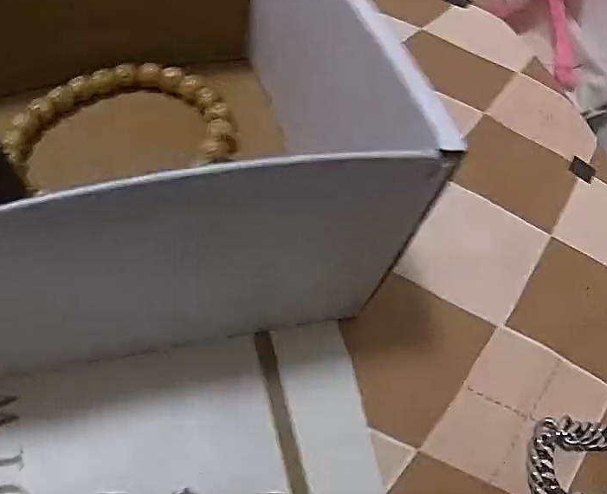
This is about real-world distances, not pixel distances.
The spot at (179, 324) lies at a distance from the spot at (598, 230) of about 17.2 cm.
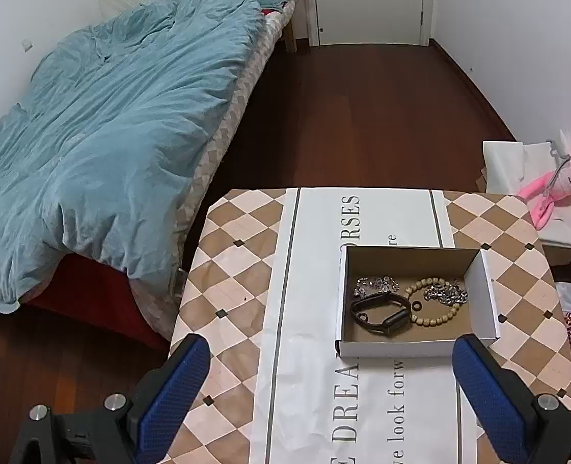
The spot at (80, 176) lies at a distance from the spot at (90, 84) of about 87.9 cm.
